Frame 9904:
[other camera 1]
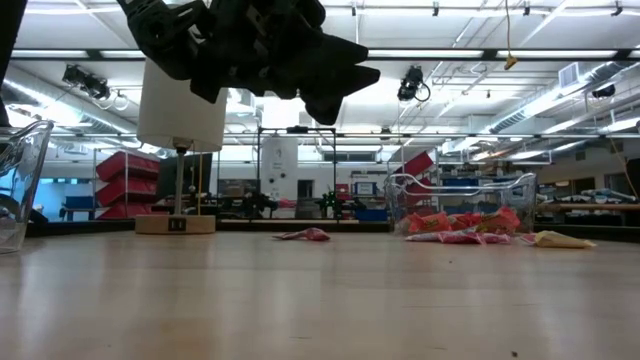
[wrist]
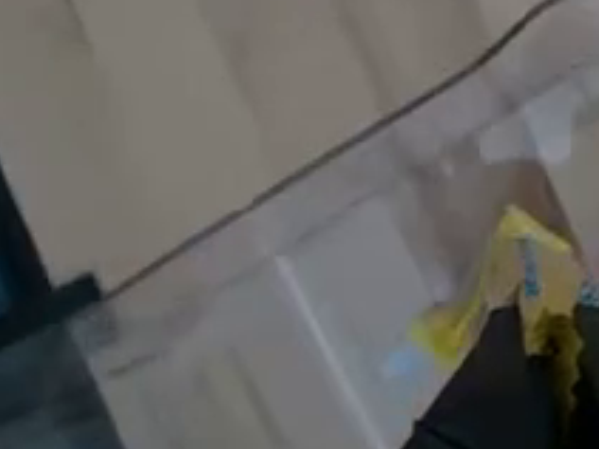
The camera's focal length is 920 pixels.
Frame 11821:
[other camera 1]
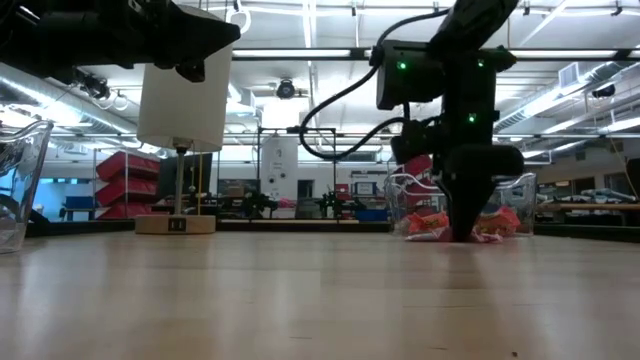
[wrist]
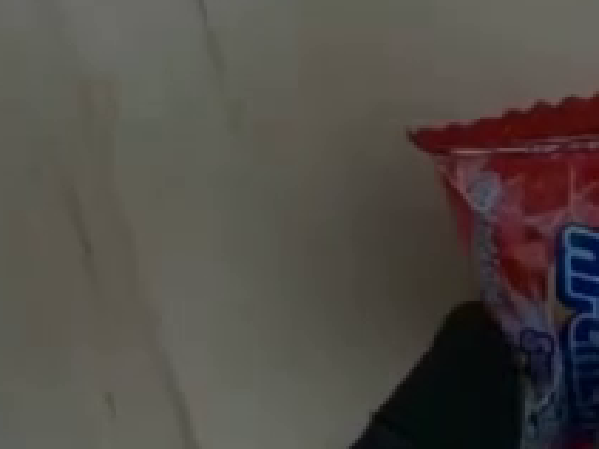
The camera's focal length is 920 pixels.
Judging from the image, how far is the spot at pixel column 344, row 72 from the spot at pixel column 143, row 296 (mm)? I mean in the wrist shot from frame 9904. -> 117
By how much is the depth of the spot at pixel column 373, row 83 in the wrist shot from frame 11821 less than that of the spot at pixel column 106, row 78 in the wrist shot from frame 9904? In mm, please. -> 261
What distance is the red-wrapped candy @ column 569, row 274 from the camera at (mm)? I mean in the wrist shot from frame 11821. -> 88
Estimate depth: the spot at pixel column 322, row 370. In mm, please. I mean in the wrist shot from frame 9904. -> 347
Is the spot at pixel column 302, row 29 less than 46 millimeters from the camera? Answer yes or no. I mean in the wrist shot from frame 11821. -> No
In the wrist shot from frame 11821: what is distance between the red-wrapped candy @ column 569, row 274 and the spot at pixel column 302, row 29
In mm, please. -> 40
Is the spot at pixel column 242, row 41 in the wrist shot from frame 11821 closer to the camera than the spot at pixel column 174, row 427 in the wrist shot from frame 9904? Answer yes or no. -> Yes
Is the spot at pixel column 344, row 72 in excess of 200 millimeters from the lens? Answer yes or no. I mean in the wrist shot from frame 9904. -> Yes
